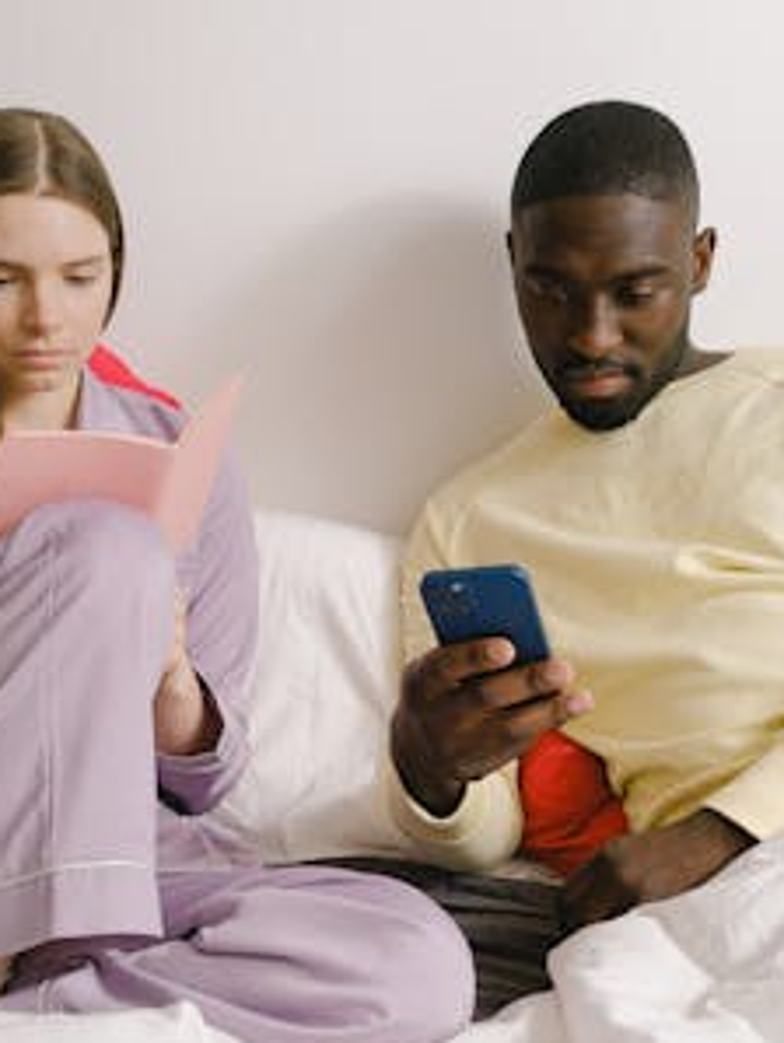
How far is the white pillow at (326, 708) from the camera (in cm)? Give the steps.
Edge pixels: (298, 514), (318, 858)
True size: about 30.8 cm
Apparent size = sqrt((318 - 298)^2 + (858 - 514)^2) = 345 px
Focal length: about 1580 px
Depth = focal length * true size / apparent size = 1580 * 30.8 / 345 = 141.1 cm
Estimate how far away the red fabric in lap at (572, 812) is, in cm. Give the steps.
Edge pixels: (561, 732), (561, 875)
True size: about 12.2 cm
Apparent size = 875 - 732 = 143 px
Depth = focal length * true size / apparent size = 1580 * 12.2 / 143 = 134.8 cm
